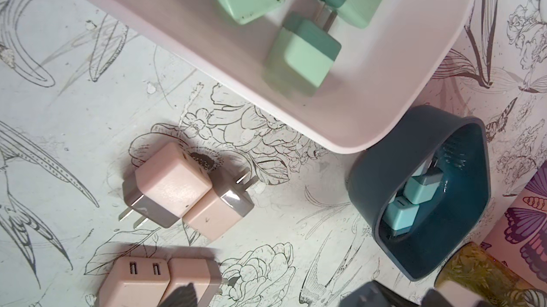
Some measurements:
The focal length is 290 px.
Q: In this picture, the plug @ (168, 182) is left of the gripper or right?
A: left
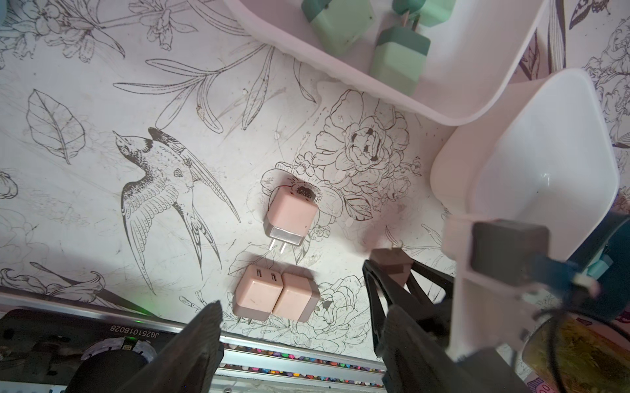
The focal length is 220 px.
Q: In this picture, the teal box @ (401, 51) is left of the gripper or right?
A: right
